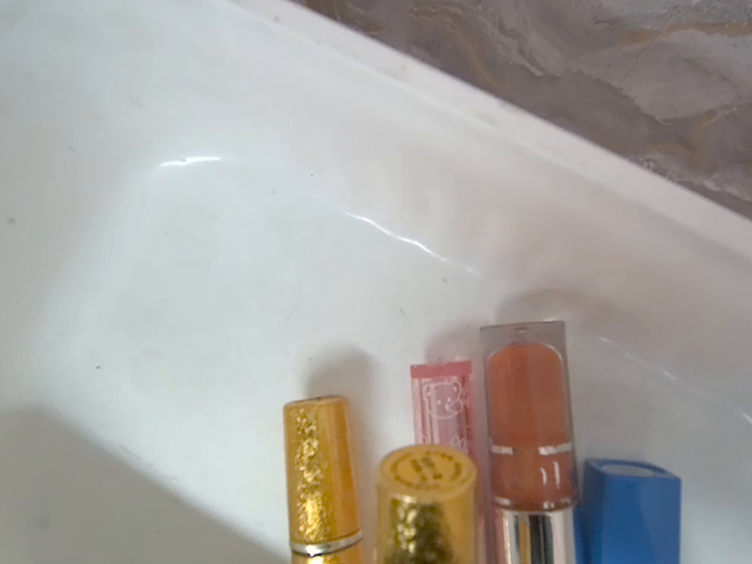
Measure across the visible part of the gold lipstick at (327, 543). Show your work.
Real size ≈ 1.7 cm
Edge pixels: (290, 546), (358, 542)
Apparent size = √((358 − 290)² + (546 − 542)²) = 68 px
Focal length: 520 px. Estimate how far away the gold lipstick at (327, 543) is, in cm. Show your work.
Distance from the camera = focal length × real size / apparent size = 520 × 1.7 / 68 = 13.0 cm
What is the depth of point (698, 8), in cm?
15.9
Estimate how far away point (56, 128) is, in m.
0.120
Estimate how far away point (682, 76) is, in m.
0.158
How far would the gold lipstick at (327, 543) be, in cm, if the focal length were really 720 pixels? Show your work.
Distance from the camera = focal length × real size / apparent size = 720 × 1.7 / 68 = 18.0 cm
